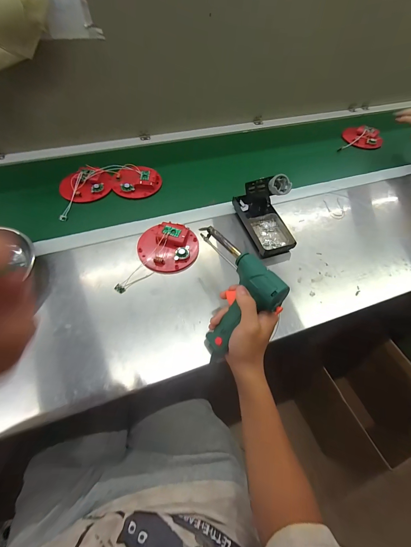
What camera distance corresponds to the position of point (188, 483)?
0.389m

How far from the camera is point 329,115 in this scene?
858mm

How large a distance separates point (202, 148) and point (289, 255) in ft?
1.887

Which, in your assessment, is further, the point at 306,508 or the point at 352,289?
the point at 352,289

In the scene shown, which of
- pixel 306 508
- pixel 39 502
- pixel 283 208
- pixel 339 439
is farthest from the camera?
pixel 339 439

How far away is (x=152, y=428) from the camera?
0.441 metres

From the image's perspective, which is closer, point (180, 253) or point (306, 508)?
point (306, 508)

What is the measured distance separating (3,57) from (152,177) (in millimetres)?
353

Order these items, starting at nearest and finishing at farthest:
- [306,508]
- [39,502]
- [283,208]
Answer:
[306,508] < [39,502] < [283,208]

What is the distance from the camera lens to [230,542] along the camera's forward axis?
33.1 centimetres

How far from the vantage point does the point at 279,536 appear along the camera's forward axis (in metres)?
0.301

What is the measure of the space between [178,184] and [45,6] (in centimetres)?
54.5

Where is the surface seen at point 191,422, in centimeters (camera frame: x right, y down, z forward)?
(-2.6, 27.9, 44.5)

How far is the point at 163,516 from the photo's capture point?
334 mm

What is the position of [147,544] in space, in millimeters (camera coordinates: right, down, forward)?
(-76, 354, 311)

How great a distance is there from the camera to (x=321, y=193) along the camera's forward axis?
61.3 centimetres

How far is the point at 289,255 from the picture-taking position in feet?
1.684

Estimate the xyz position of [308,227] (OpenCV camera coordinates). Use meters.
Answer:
(0.241, -0.107, 0.553)

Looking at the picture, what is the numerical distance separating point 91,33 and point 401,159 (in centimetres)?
97.4

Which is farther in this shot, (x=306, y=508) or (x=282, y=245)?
(x=282, y=245)

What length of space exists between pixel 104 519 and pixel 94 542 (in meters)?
0.022

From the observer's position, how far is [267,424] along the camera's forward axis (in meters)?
0.325

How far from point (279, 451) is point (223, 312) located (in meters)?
0.195
